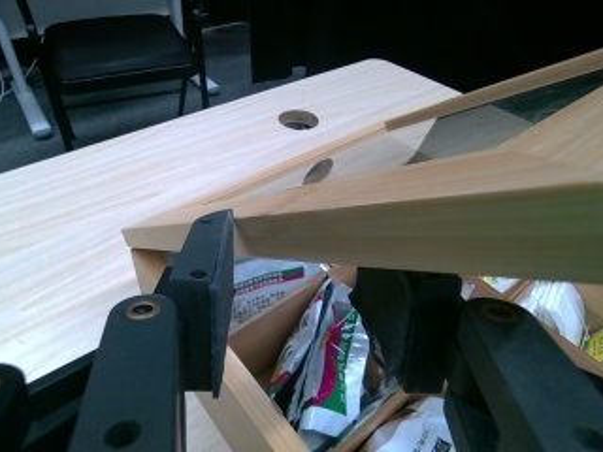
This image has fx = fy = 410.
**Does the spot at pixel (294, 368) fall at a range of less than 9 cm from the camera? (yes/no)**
No.

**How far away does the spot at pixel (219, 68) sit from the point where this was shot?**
205.3 cm.

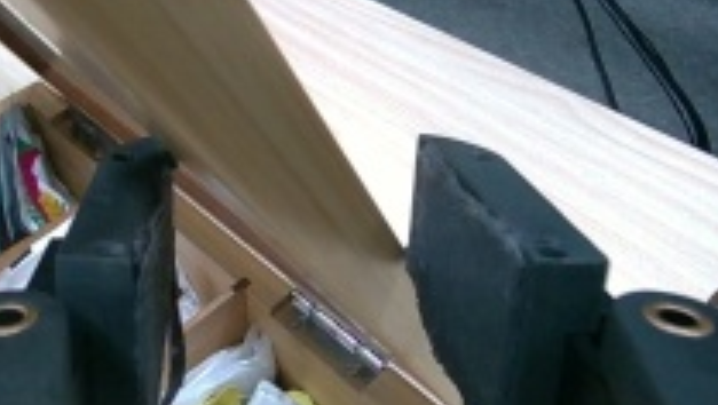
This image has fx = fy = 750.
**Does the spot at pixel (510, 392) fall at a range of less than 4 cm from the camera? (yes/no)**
No.

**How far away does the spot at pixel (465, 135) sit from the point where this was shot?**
41.4 cm.

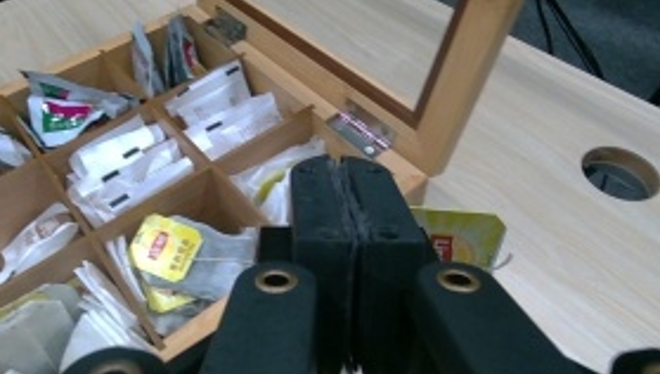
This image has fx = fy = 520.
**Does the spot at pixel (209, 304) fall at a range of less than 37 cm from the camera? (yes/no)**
Yes.

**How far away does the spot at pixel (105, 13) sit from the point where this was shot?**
50.0 cm.

